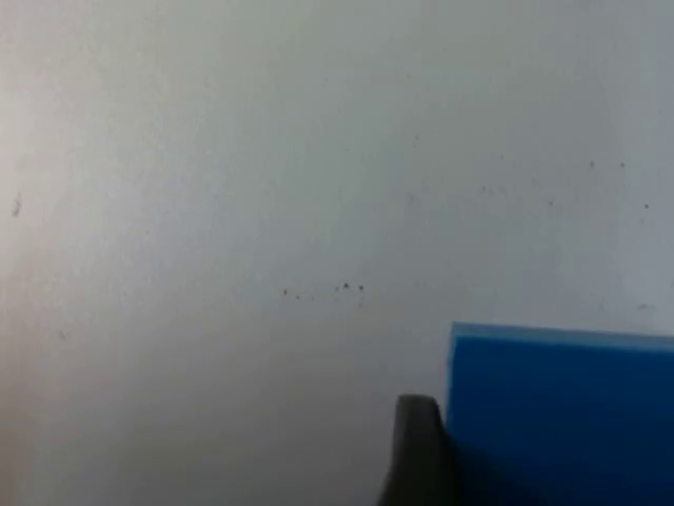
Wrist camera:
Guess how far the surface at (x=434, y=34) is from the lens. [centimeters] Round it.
The z-distance from the camera to the surface at (x=434, y=34) is 16 cm.
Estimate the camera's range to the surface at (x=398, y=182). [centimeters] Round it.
From the lens, the surface at (x=398, y=182) is about 16 cm away.
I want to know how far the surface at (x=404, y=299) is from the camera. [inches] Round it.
Measured from the camera, the surface at (x=404, y=299) is 6 in away.
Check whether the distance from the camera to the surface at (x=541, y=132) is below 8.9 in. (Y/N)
Y
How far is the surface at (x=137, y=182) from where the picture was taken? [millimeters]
Relative to the camera, the surface at (x=137, y=182) sits at a depth of 170 mm.
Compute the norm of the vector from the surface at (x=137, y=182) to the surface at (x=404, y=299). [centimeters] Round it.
Taking depth into account, the surface at (x=137, y=182) and the surface at (x=404, y=299) are 8 cm apart.
